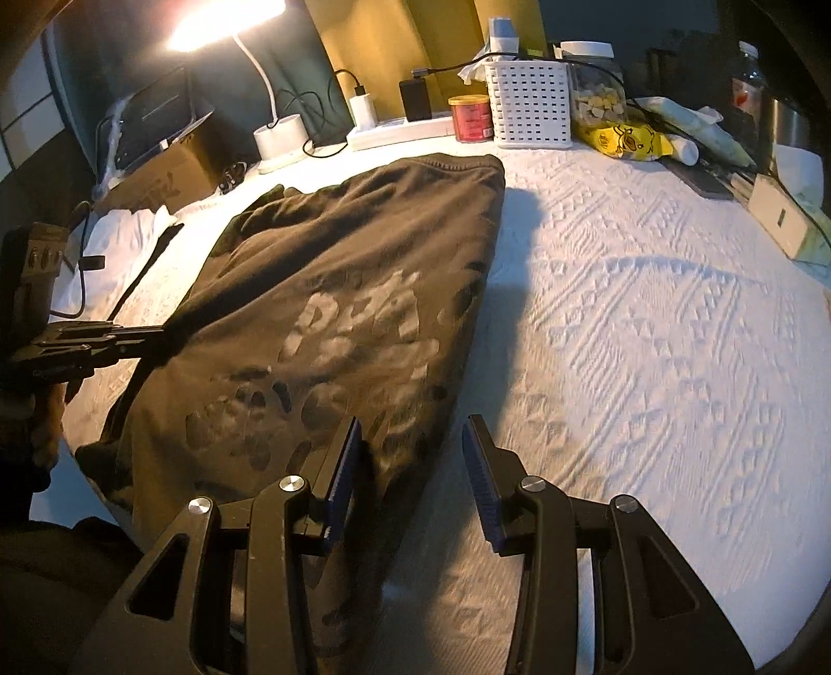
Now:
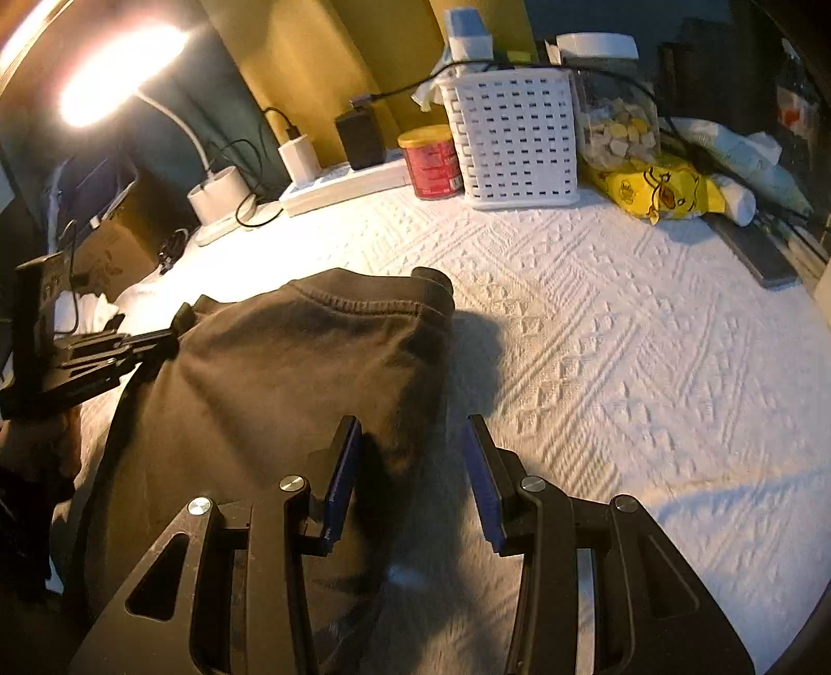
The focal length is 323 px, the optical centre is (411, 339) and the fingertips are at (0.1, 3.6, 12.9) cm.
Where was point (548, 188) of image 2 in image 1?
[550, 136]
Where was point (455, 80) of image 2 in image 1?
[495, 63]
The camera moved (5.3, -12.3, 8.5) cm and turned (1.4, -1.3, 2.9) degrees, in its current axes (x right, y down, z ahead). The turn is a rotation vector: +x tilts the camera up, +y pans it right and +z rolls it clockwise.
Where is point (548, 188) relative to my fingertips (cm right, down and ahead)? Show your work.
Same point in image 1: (550, 136)
Lens distortion: too large to triangulate
Depth ≈ 21.5 cm
Right of the camera ≈ 10.7 cm
Down from the camera ≈ -11.8 cm
From the fingertips = (right, down, depth) - fingertips = (10.7, -11.8, 21.5) - (0.1, 3.6, 12.9) = (10.6, -15.4, 8.6) cm
Between the fingers? no
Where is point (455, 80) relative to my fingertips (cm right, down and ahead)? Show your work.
Same point in image 1: (495, 63)
Lens distortion: too large to triangulate
Depth ≈ 16.5 cm
Right of the camera ≈ 3.0 cm
Down from the camera ≈ -17.6 cm
From the fingertips = (right, down, depth) - fingertips = (3.0, -17.6, 16.5) - (0.1, 3.6, 12.9) = (2.9, -21.2, 3.6) cm
Between the fingers? no
